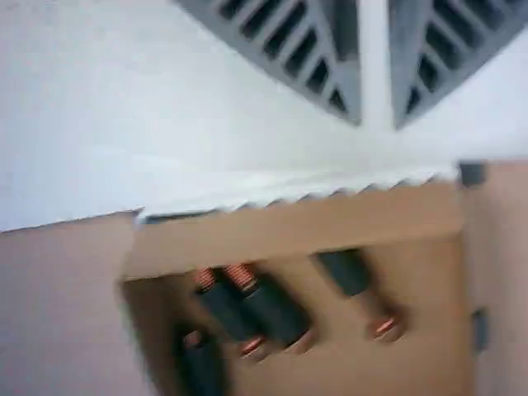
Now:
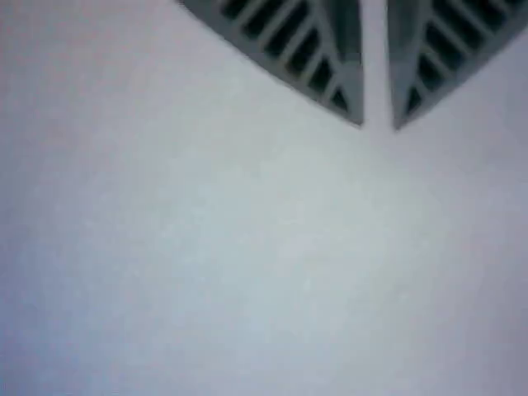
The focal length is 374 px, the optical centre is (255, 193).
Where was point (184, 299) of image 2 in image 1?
out of view
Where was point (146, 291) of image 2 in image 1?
out of view
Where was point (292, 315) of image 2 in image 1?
out of view
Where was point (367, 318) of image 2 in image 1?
out of view
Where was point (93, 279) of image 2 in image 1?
out of view
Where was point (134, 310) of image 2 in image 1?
out of view
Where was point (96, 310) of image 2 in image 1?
out of view
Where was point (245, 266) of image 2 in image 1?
out of view
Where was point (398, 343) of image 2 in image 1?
out of view
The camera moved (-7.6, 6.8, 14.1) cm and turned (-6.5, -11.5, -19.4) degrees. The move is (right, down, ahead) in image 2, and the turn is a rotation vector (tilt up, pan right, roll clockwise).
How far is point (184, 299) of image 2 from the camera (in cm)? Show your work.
Same point in image 1: out of view, so can't triangulate
Depth ~ 15.9 cm
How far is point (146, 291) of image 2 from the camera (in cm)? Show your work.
Same point in image 1: out of view, so can't triangulate
Depth ~ 16.0 cm
